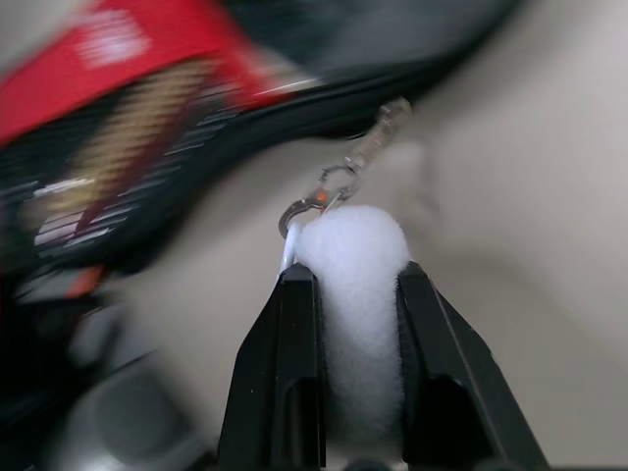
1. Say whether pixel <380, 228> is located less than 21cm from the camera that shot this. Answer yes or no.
yes
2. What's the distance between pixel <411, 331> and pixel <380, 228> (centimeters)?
about 2.6cm
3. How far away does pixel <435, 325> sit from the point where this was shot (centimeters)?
about 6.4cm
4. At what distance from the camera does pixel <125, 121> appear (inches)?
about 6.2in
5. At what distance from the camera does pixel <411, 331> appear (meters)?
about 0.063m
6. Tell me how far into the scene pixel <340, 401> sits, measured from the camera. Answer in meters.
about 0.068m
